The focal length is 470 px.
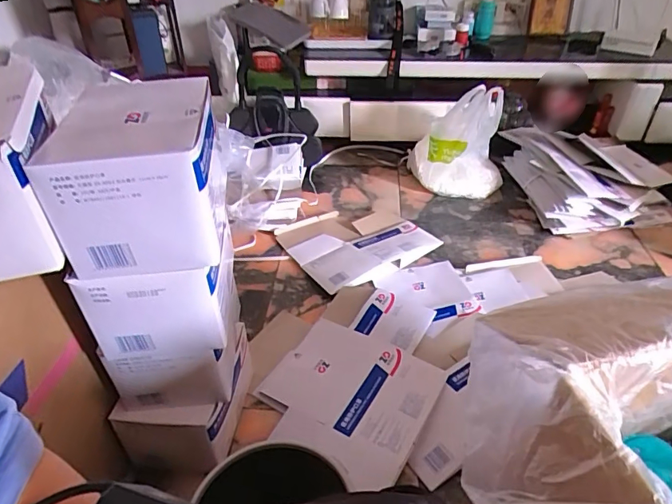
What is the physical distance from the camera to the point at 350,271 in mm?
1327

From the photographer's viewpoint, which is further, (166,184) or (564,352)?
(166,184)

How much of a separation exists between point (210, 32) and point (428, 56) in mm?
822

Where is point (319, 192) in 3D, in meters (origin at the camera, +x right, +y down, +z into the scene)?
(-0.061, -0.225, 1.748)

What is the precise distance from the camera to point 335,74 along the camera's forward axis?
1890 mm

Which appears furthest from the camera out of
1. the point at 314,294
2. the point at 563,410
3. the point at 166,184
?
the point at 314,294

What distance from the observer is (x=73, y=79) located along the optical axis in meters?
1.588

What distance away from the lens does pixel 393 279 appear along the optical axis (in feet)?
4.466

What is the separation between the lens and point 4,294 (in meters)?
0.634

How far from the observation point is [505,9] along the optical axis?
216.4 centimetres

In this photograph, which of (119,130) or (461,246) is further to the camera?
(461,246)

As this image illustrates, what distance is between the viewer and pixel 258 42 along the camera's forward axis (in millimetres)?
1646

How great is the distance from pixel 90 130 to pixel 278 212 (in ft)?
2.806

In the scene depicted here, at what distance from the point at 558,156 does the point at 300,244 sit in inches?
37.95

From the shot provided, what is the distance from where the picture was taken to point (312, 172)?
1.805 m

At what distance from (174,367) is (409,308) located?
659 millimetres

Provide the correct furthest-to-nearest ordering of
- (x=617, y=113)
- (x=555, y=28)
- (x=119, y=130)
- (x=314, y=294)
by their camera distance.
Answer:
(x=555, y=28) > (x=617, y=113) > (x=314, y=294) > (x=119, y=130)

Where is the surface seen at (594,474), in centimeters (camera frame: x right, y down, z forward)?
(23.3, 19.9, 41.6)

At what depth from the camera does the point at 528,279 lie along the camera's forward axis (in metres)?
1.354

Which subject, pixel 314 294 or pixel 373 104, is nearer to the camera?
pixel 314 294

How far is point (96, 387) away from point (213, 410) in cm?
20.6

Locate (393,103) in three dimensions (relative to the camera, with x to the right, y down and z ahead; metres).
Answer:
(0.215, -0.550, 1.718)

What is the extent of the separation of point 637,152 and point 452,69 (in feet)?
2.587
